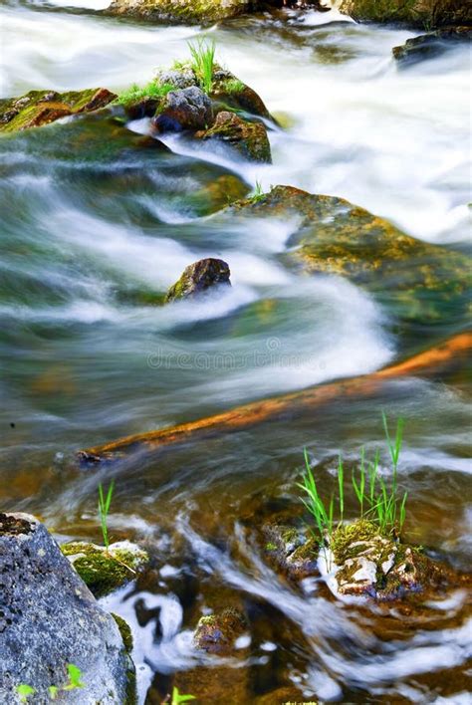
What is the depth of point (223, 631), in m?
2.996
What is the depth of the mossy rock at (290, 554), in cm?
346.7
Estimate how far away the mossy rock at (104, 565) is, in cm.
325.4
